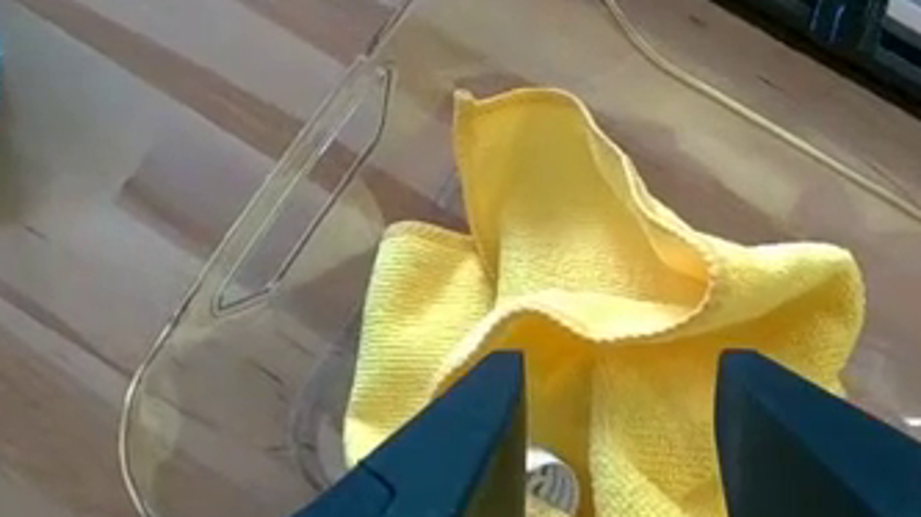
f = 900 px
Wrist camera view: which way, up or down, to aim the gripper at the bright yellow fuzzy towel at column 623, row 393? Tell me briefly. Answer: Down from the camera's view.
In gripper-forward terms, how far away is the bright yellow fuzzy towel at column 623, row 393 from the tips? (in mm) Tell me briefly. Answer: 94 mm forward.
